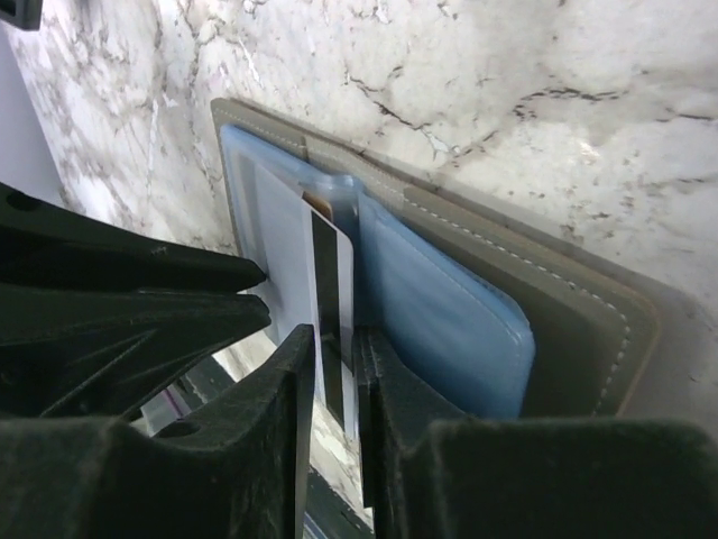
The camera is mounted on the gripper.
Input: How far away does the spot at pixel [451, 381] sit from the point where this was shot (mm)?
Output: 114 mm
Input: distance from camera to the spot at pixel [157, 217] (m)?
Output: 0.316 m
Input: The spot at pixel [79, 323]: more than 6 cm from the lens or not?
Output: Yes
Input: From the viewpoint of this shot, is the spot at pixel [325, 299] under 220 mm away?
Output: Yes
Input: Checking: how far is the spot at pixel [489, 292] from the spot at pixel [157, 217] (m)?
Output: 0.272 m
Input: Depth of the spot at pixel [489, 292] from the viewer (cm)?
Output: 9.8 cm
